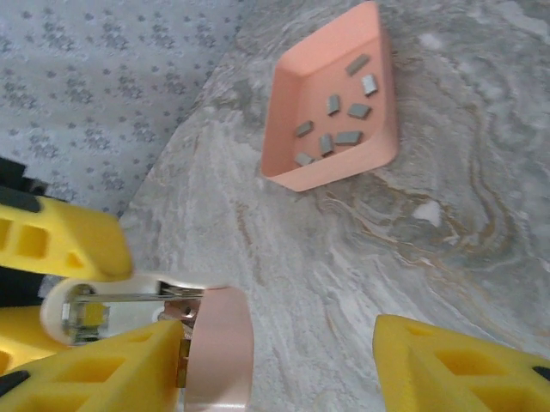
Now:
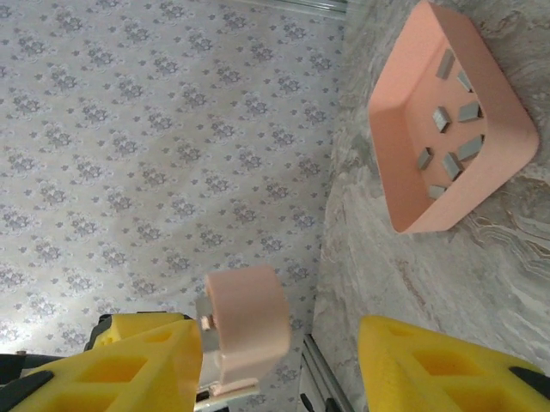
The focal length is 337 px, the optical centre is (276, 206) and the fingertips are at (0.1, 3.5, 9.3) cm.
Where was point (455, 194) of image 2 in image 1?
[323, 167]
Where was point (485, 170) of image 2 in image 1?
[354, 158]
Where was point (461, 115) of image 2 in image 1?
[350, 109]
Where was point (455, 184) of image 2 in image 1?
[327, 159]
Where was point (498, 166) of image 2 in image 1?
[365, 159]
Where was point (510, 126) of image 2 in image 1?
[391, 135]
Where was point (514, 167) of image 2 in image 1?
[373, 165]
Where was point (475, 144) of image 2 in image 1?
[352, 136]
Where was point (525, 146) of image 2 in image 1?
[389, 153]
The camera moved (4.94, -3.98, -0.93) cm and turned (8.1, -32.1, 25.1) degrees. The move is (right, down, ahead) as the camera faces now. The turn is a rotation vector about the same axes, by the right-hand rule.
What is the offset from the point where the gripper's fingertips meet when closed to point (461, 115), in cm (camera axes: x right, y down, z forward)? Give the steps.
Same point in image 1: (350, 109)
Lens distortion: small
Corrected for the turn = (350, 109) rotated by (-8.1, 32.1, -25.1) degrees = (529, 62)
Shift in x = 529 - 461 = 68 px
Pixels from centre = 529 - 276 = 253 px
Depth = (focal length * move right - pixels from centre * move ahead) / shift = (337 * 4.94 - 253 * (-0.93)) / 68 = (1664.78 - (-235.29)) / 68 = 1900.07 / 68 = 27.9 cm
Right of the camera: about 15.5 cm
Down from the camera: about -7.6 cm
From the fingertips = (right, down, depth) - fingertips = (15.5, -7.6, 27.9) - (0.1, 3.5, 9.3) = (15.4, -11.1, 18.6) cm
Between the fingers? no
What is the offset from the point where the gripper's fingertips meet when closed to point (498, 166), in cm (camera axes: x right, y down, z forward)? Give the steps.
Same point in image 1: (365, 159)
Lens distortion: small
Corrected for the turn = (365, 159) rotated by (-8.1, 32.1, -25.1) degrees = (588, 103)
Shift in x = 588 - 498 = 90 px
Pixels from centre = 588 - 276 = 312 px
Depth = (focal length * move right - pixels from centre * move ahead) / shift = (337 * 4.94 - 312 * (-0.93)) / 90 = (1664.78 - (-290.16)) / 90 = 1954.94 / 90 = 21.7 cm
Right of the camera: about 14.5 cm
Down from the camera: about -2.6 cm
From the fingertips = (right, down, depth) - fingertips = (14.5, -2.6, 21.7) - (0.1, 3.5, 9.3) = (14.4, -6.1, 12.4) cm
Between the fingers? no
